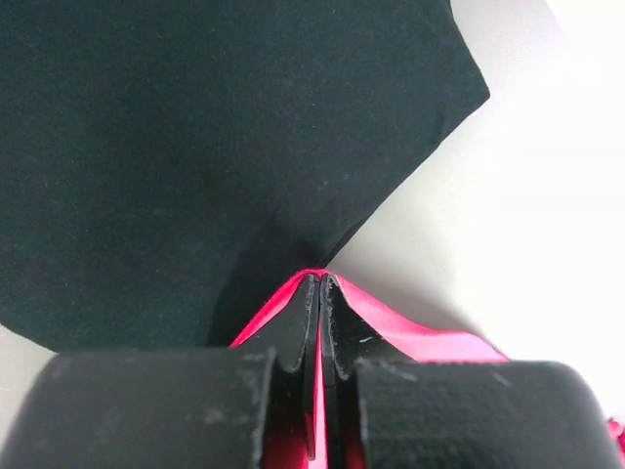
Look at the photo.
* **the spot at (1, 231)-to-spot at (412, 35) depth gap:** 6 centimeters
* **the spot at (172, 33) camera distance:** 14 centimeters
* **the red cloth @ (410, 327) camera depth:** 25 centimeters
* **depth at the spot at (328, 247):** 20 centimeters
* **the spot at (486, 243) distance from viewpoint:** 28 centimeters
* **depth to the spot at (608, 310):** 36 centimeters
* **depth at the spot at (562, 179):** 30 centimeters
